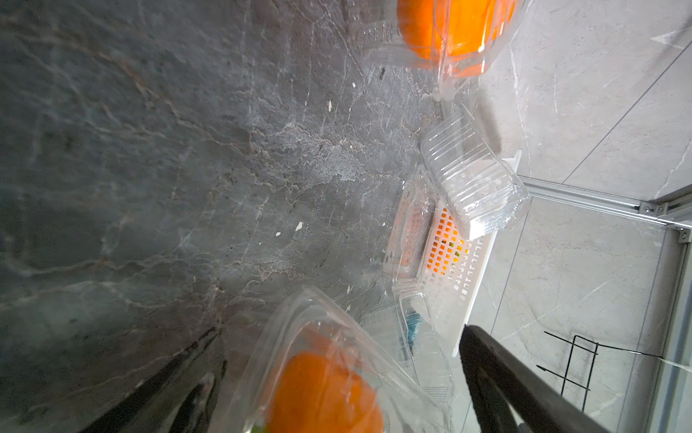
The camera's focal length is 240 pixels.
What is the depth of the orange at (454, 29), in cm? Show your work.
Real size ≈ 5.3 cm
Edges: (399, 29), (503, 29)
Apparent size = 503 - 399 = 104 px
Depth = focal length × real size / apparent size = 240 × 5.3 / 104 = 12.2 cm
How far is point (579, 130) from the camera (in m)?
0.427
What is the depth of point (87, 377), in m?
0.079
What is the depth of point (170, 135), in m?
0.080
